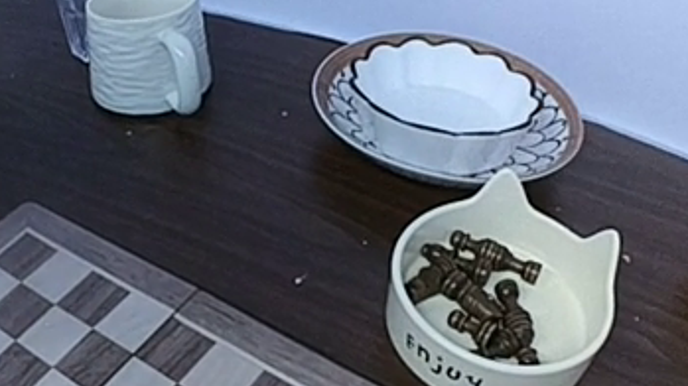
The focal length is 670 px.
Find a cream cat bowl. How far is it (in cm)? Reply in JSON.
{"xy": [570, 304], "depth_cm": 36.6}
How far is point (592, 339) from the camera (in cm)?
33.1
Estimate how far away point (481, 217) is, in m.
0.388
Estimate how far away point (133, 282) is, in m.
0.363
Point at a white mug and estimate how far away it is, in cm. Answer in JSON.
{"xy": [146, 30], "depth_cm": 46.8}
